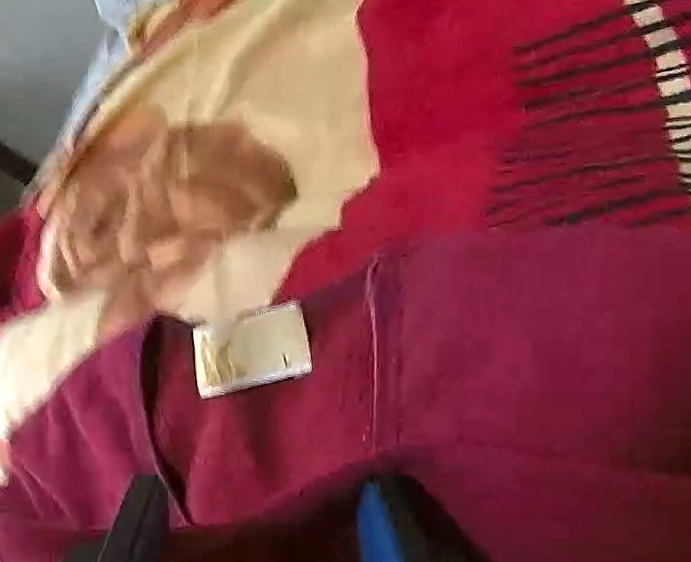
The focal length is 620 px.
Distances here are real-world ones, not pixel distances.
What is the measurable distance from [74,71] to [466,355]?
5.094 feet

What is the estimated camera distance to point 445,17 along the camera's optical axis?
0.261 metres

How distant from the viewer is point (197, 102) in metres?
0.319

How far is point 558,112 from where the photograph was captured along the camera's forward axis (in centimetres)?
22.4

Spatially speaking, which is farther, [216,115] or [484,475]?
[216,115]

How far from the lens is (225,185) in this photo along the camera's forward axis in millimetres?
309

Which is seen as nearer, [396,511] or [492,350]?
[396,511]

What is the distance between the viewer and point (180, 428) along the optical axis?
0.640 feet

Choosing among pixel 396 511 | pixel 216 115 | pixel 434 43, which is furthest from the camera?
pixel 216 115

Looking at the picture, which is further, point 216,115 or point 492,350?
point 216,115

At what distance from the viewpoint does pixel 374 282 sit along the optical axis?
0.501ft

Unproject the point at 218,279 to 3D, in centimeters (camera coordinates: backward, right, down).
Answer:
(-22.9, -4.7, -0.1)

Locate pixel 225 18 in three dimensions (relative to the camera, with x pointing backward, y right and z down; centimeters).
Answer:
(-32.1, -6.2, -14.8)

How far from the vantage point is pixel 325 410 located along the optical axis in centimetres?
15.5

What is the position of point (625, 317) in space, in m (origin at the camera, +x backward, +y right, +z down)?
(-0.104, 0.051, 0.006)

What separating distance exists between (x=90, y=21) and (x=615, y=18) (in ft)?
4.431

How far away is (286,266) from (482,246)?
0.307ft

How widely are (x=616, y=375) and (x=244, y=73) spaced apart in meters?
0.260

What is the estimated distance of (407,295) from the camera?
14.3cm

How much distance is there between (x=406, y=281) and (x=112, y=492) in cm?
15.7

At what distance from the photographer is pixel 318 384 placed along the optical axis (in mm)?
159

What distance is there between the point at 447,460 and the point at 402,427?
0.021 metres

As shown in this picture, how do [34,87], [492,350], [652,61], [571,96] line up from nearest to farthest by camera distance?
[492,350] → [652,61] → [571,96] → [34,87]
